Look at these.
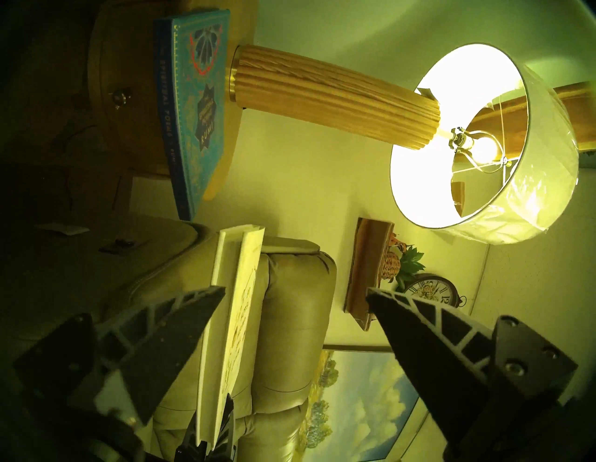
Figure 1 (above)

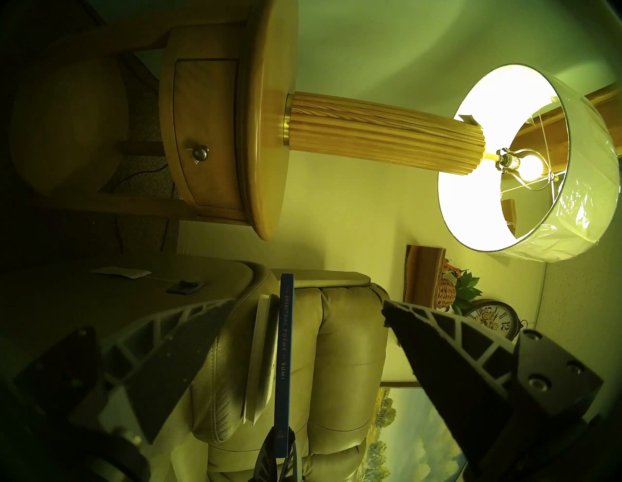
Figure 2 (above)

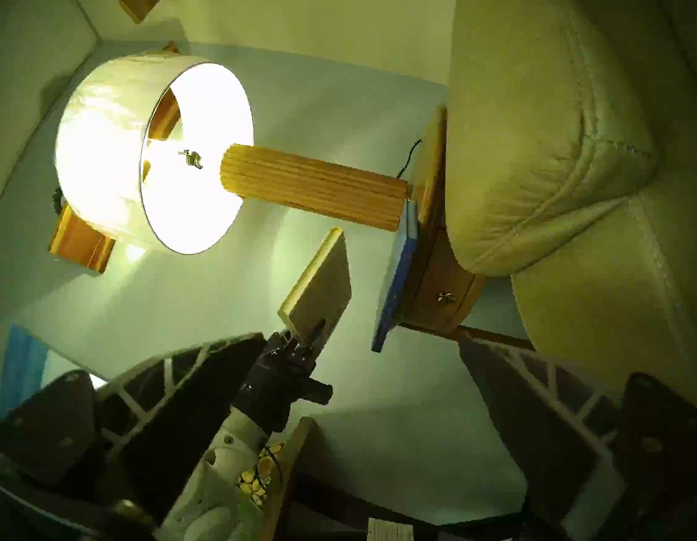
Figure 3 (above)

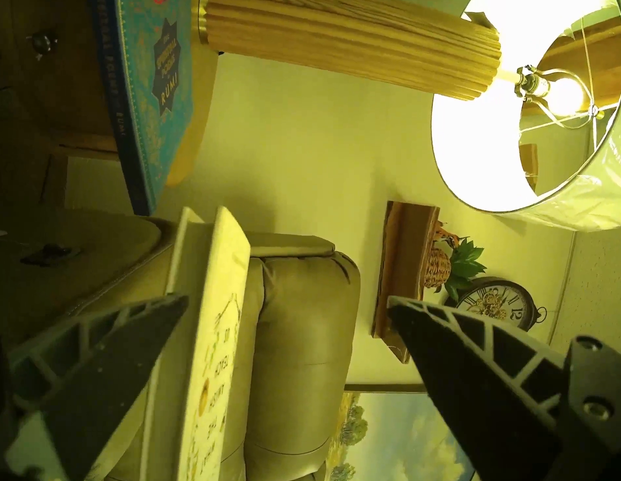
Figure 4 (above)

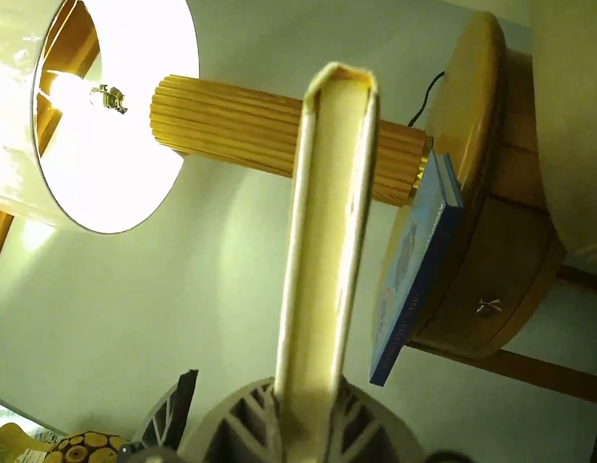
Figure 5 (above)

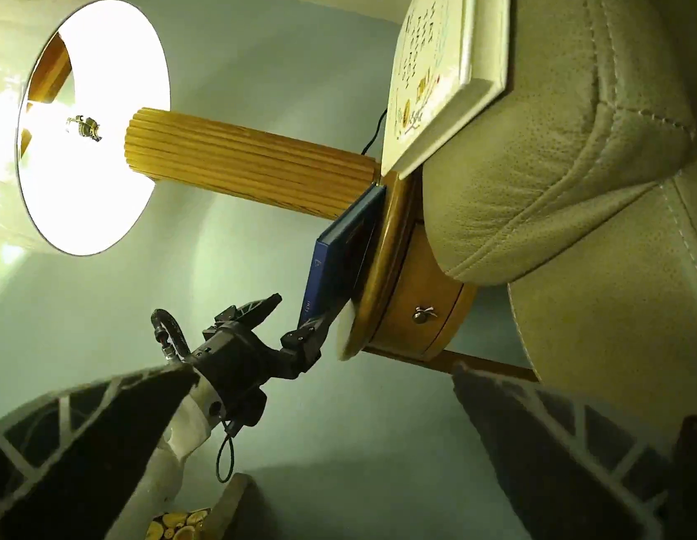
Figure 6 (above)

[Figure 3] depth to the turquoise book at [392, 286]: 40 cm.
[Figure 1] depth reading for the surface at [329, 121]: 44 cm.
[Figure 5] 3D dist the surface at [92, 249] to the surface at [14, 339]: 30 cm.
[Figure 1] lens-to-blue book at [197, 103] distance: 21 cm.
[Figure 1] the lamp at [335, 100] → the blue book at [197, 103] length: 28 cm.
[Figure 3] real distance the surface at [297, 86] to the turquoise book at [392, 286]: 117 cm.
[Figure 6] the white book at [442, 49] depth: 18 cm.
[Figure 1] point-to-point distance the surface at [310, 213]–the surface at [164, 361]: 125 cm.
